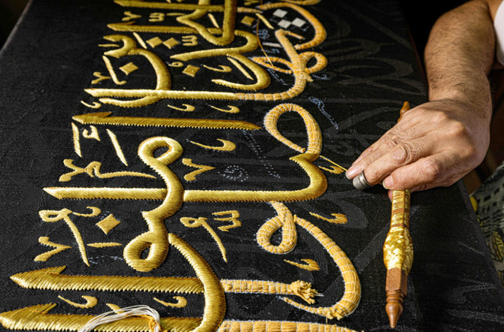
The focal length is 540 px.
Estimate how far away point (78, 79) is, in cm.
68.8
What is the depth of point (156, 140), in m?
0.62
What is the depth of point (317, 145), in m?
0.63
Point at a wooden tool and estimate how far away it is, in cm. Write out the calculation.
Position in the image: (399, 250)
Edges: (394, 327), (405, 104)
Span in the image = sqrt((405 - 394)**2 + (327 - 104)**2) = 223 px
Actual span ~ 21.0 cm
Depth = focal length * actual span / span in the image = 540 * 21.0 / 223 = 50.9 cm
